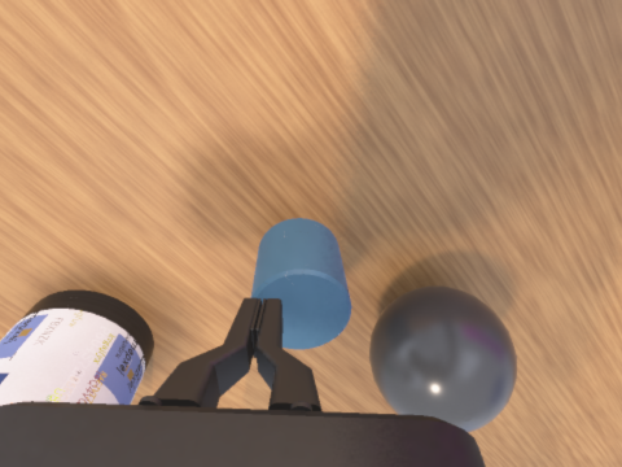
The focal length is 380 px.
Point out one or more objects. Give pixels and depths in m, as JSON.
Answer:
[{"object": "ball", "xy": [443, 357], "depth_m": 0.149}, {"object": "cylinder", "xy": [303, 282], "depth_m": 0.140}]

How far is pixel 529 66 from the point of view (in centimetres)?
15.1

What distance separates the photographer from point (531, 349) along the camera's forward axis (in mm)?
228

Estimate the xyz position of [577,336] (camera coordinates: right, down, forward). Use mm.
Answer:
(161, 63, 224)

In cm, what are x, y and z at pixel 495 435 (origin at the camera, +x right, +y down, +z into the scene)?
(13.2, 14.5, 26.6)

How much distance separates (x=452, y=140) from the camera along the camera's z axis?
16.4 centimetres

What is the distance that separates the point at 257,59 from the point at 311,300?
96 mm

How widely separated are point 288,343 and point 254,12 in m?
0.128

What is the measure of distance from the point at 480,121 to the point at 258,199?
103 millimetres

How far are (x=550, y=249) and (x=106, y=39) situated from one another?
22.3 cm

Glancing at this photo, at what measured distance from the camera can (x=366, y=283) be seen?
199 mm

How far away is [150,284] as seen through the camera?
0.193m

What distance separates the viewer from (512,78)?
0.503 ft

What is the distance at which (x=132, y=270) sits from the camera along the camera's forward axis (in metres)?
0.188

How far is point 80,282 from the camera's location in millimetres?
190
